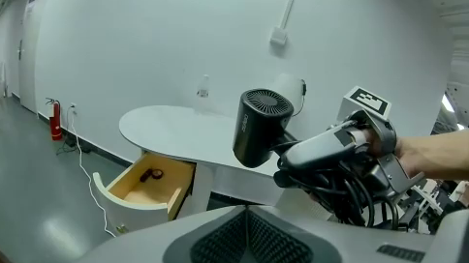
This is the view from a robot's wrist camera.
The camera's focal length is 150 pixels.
What size is the dryer along its longest edge (centimeters)? Format: JSON
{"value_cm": 11.6}
Tell me how wide the dryer is. Report lengths in centimeters. Format: JSON
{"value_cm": 6.6}
How much is the distance from the drawer seen at (142, 183) to the dryer seen at (260, 126) (centimeters)? Format: JSON
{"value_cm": 60.7}
When you look at this photo, can you tell me which of the two, the dryer or the drawer, is positioned farther away from the camera that took it? Format: JSON
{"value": "drawer"}
